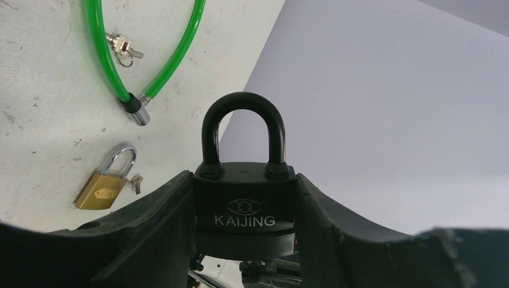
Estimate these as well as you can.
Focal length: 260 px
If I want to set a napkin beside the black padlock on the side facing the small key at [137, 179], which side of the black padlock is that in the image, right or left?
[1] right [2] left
2
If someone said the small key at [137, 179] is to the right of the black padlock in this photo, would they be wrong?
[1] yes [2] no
1
